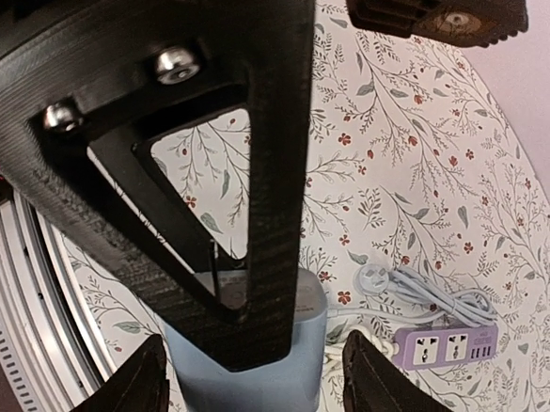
**In image terms, is the purple power strip left of the end effector?**
no

**Looking down the gripper's axis, how far ahead of the tips is the purple power strip?**
The purple power strip is 13.3 cm ahead.

